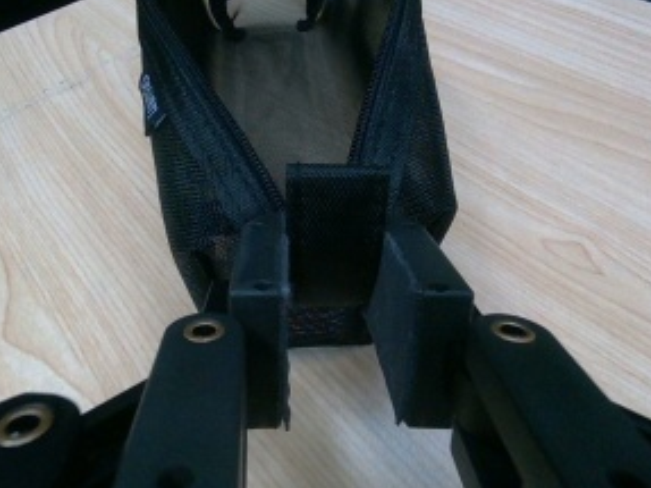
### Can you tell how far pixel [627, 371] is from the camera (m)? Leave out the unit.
0.157

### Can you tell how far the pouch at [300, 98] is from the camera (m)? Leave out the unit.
0.219

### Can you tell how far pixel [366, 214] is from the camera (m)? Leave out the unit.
0.090

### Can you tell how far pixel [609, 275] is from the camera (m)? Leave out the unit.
0.178

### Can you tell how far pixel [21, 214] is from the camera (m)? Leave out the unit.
0.189

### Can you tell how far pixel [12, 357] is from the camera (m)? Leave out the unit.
0.152

